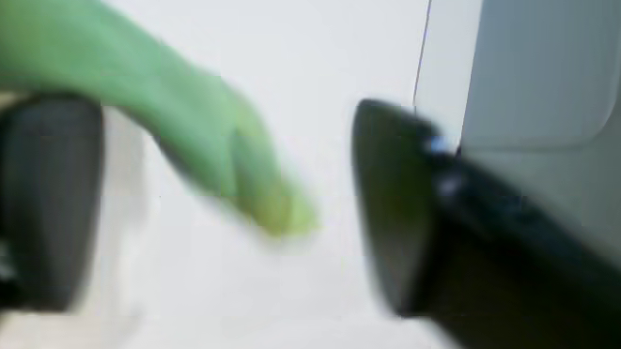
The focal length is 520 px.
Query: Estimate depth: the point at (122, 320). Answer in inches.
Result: Approx. 9.7 in.
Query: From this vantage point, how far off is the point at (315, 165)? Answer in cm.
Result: Approx. 32.5 cm.
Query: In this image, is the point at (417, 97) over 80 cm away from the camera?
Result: Nope.
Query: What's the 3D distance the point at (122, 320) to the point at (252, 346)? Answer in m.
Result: Approx. 0.085 m.
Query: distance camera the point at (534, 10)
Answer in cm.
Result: Approx. 42.4 cm.
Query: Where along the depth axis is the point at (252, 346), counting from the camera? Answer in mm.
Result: Approx. 300 mm.
